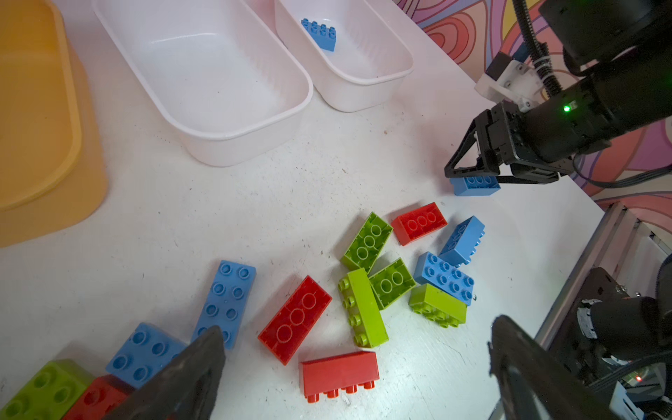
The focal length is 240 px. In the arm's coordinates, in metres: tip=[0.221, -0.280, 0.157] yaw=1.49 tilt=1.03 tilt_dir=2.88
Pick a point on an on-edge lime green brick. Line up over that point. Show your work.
On-edge lime green brick: at (365, 318)
Where the gripper would land: (295, 349)
Gap right in the image ≈ 0.061 m
Gap up in the image ≈ 0.022 m
Image right, in the arm's axes = (cos(yaw), sin(yaw)) = (cos(1.49), sin(1.49)) = (0.081, 0.997)
Image up, in the arm's axes = (-sin(yaw), cos(yaw)) = (-0.997, 0.081)
Move = gap right × image right + gap up × image up = 0.061 × (0.081, 0.997) + 0.022 × (-0.997, 0.081) = (-0.017, 0.063) m
New position = tip + move = (0.221, -0.280) + (-0.017, 0.063) = (0.204, -0.217) m
Length of the move = √((-0.017)² + 0.063²) = 0.065 m
Lined up to begin with (within 0.02 m)? 0.065 ≥ 0.02, so no
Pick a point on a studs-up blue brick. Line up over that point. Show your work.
Studs-up blue brick: at (234, 277)
Where the gripper would land: (295, 349)
Gap right in the image ≈ -0.058 m
Gap up in the image ≈ 0.054 m
Image right, in the arm's axes = (cos(yaw), sin(yaw)) = (cos(1.49), sin(1.49)) = (0.081, 0.997)
Image up, in the arm's axes = (-sin(yaw), cos(yaw)) = (-0.997, 0.081)
Move = gap right × image right + gap up × image up = -0.058 × (0.081, 0.997) + 0.054 × (-0.997, 0.081) = (-0.059, -0.053) m
New position = tip + move = (0.221, -0.280) + (-0.059, -0.053) = (0.162, -0.333) m
Length of the move = √((-0.059)² + (-0.053)²) = 0.079 m
Lined up to begin with (within 0.02 m)? 0.079 ≥ 0.02, so no
